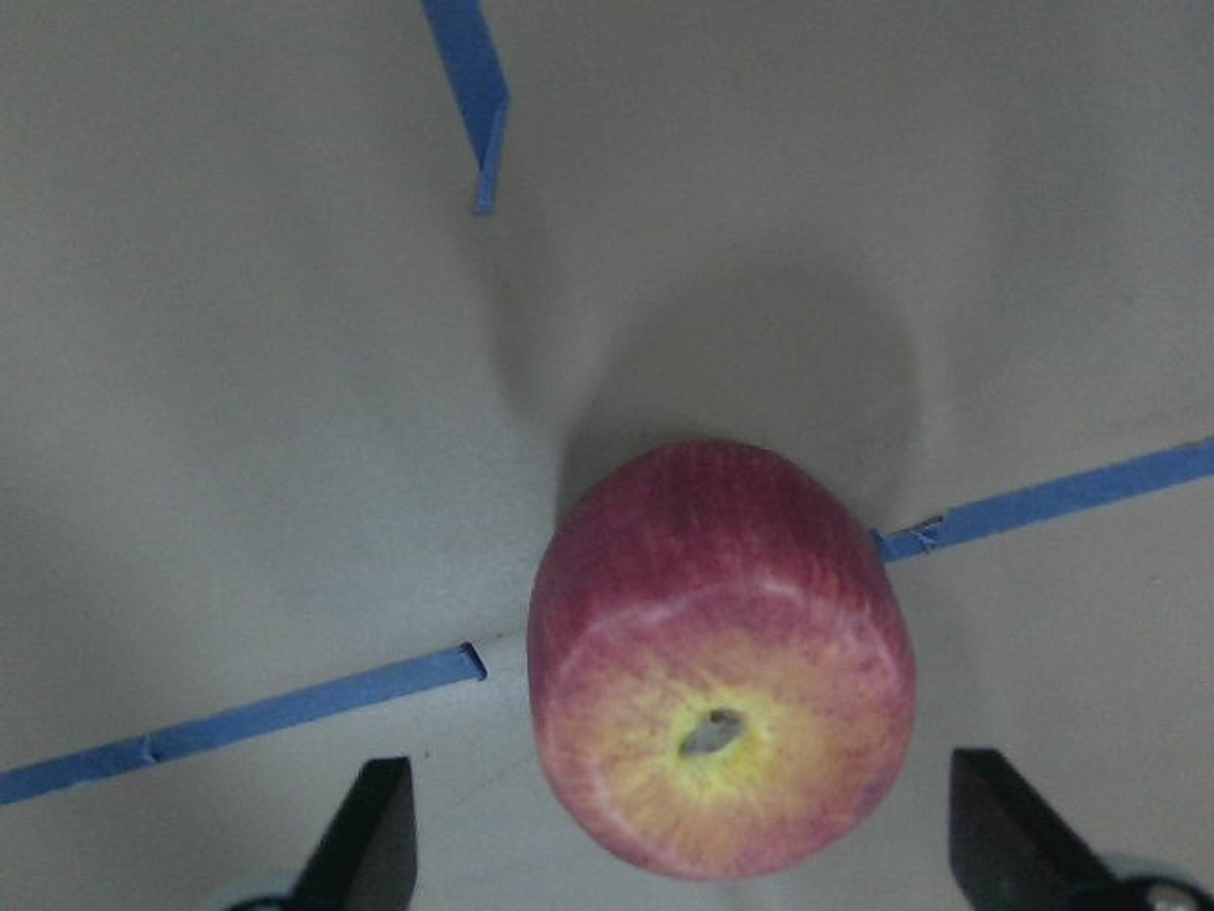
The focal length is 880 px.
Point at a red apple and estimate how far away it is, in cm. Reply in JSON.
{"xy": [723, 665], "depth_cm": 14.2}
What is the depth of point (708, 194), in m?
0.172
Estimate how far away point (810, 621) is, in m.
0.141
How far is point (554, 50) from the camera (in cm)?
16.1
